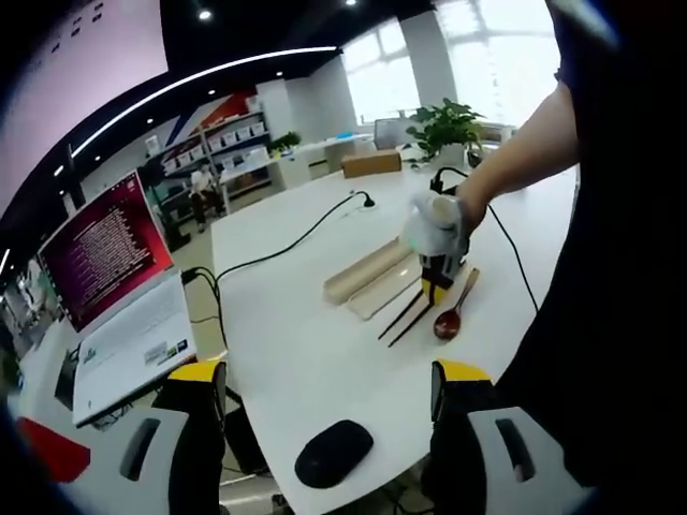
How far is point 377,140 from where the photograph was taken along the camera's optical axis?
280.3 centimetres

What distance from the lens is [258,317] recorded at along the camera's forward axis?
423mm

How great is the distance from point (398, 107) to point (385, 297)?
12.018 ft

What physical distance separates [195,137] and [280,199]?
16.252 feet

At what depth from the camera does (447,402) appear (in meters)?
0.070

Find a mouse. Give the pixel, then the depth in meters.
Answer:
[333, 452], 0.180 meters

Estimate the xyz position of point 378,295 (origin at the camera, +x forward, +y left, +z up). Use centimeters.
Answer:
(40.6, -7.2, -6.5)

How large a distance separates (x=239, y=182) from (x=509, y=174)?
5168 mm

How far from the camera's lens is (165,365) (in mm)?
210

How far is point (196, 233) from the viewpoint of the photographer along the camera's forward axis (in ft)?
11.701

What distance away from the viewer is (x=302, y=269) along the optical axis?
1.727ft

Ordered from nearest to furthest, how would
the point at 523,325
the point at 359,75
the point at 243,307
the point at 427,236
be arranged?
the point at 427,236 → the point at 523,325 → the point at 243,307 → the point at 359,75

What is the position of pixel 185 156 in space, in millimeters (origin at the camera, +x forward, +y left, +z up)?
(4019, 3592, 2431)

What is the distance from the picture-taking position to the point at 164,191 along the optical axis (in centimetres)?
295.6

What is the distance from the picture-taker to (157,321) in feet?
0.920

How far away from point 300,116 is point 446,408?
607.5 centimetres

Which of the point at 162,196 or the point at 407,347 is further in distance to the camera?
the point at 162,196

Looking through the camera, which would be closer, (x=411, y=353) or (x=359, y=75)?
(x=411, y=353)
